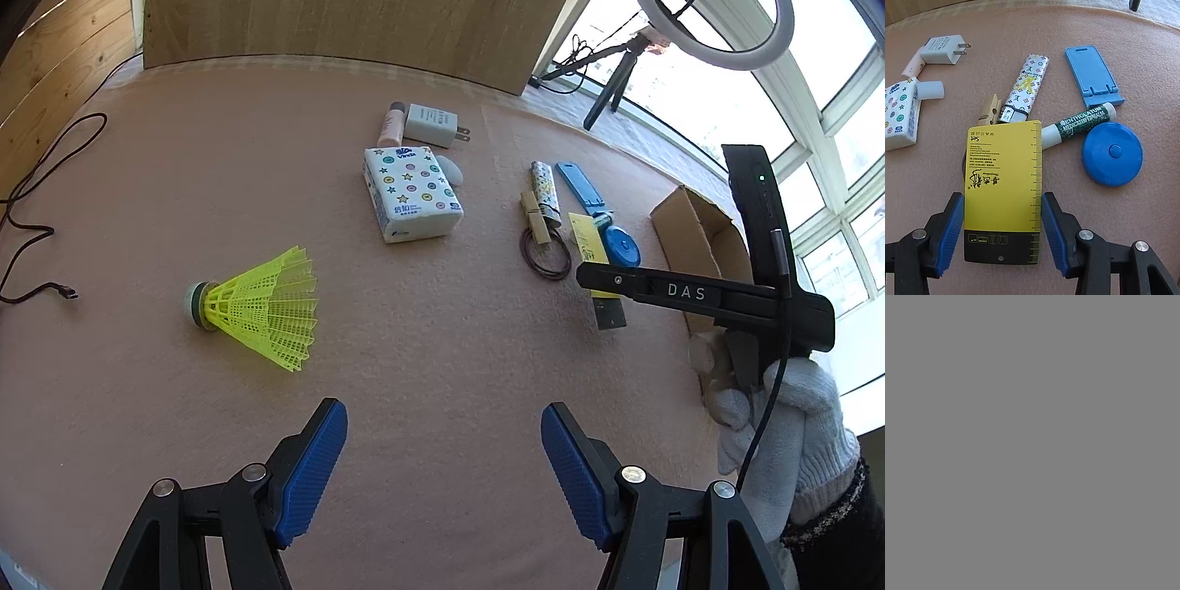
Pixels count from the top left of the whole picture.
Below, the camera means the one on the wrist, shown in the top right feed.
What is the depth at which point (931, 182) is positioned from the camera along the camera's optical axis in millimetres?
157

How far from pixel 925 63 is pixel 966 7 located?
147 mm

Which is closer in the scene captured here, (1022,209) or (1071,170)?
(1022,209)

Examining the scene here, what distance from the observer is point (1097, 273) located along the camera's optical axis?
0.184 feet

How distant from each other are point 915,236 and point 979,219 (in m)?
0.050

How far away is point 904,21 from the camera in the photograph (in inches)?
11.32

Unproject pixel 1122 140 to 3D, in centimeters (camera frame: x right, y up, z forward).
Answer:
(6.9, 0.5, 13.8)

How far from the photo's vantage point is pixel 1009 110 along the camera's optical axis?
6.32 inches

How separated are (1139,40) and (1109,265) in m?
0.239

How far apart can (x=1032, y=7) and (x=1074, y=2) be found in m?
0.066

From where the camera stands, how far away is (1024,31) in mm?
209

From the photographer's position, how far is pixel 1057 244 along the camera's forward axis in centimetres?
8.0

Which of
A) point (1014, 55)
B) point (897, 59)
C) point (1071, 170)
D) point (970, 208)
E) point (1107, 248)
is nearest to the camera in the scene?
point (1107, 248)

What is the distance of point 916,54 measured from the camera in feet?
0.643

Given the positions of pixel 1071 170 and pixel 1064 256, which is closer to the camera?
pixel 1064 256

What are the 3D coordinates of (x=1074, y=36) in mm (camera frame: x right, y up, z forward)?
(53, 127, 197)

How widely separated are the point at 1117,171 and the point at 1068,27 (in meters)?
0.179

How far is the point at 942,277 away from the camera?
12.6 cm

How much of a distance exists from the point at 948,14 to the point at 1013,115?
258 mm

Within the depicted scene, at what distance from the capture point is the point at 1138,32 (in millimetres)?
194

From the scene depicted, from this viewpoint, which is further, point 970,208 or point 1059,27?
point 1059,27

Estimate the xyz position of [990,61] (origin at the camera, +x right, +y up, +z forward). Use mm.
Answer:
(-43, 95, 197)

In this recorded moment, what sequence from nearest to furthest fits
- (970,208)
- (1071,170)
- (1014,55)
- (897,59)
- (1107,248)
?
(1107,248) < (970,208) < (1071,170) < (1014,55) < (897,59)
